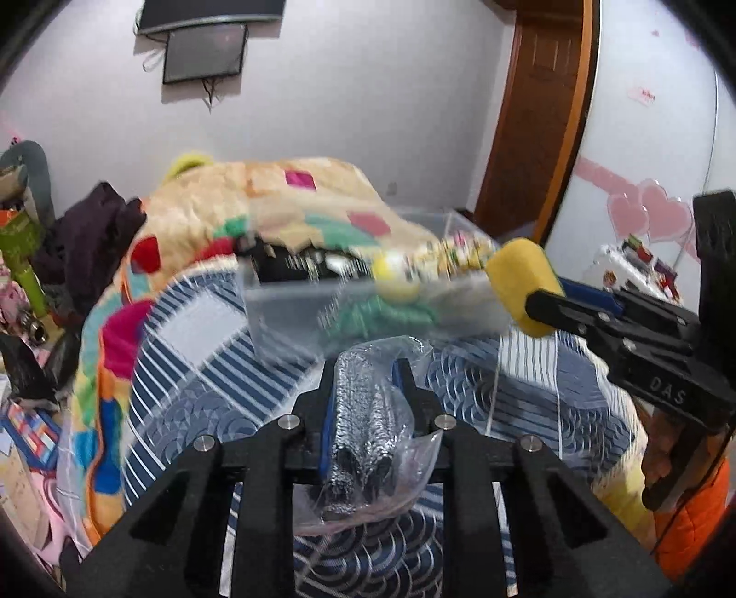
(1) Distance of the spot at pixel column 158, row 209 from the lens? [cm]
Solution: 53.3 centimeters
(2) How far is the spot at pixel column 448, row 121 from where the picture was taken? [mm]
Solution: 1704 millimeters
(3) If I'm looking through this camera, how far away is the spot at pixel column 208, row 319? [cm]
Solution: 23.2 centimeters
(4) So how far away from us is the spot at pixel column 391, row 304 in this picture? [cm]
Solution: 20.5 centimeters
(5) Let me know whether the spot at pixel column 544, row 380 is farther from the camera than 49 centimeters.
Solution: no
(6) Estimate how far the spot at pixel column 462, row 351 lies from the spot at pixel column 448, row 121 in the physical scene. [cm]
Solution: 202.4 centimeters
